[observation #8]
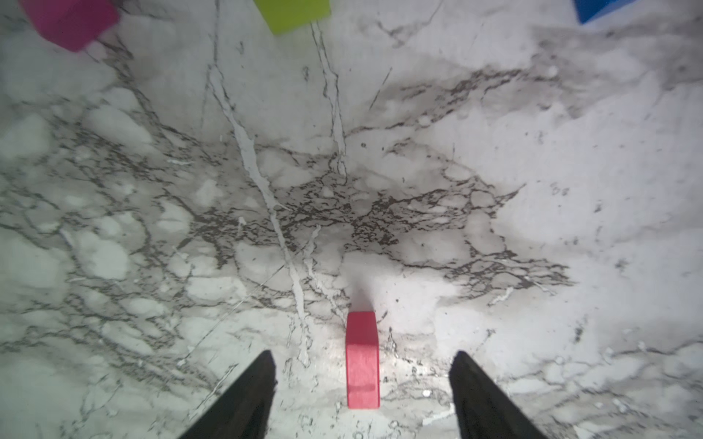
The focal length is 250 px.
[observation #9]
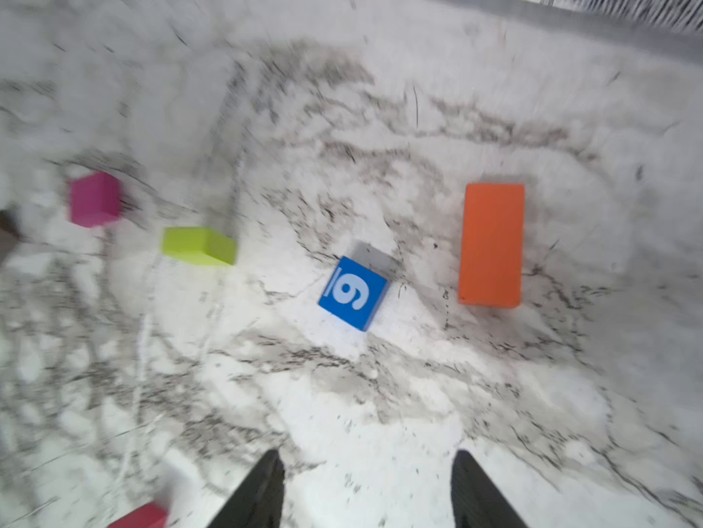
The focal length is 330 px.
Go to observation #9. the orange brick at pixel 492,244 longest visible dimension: 6.2 cm
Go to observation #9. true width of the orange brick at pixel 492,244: 3.0 cm
